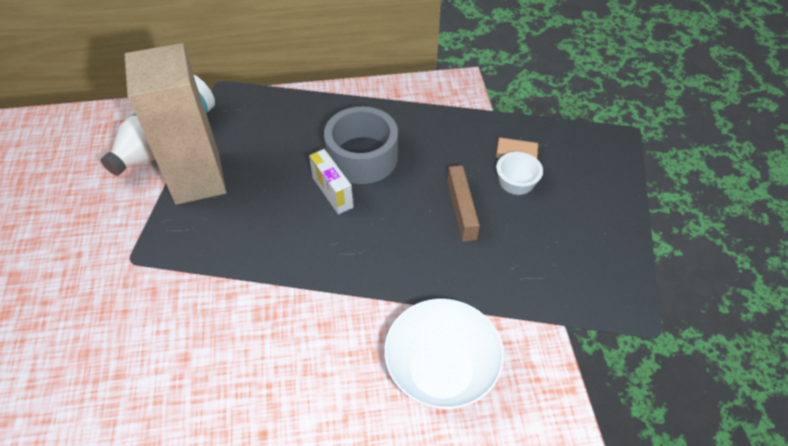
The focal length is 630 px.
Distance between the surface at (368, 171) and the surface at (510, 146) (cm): 20
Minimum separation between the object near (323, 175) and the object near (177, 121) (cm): 11
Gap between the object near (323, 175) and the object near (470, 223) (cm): 13
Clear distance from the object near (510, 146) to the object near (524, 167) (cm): 1
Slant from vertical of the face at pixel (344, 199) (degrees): 0
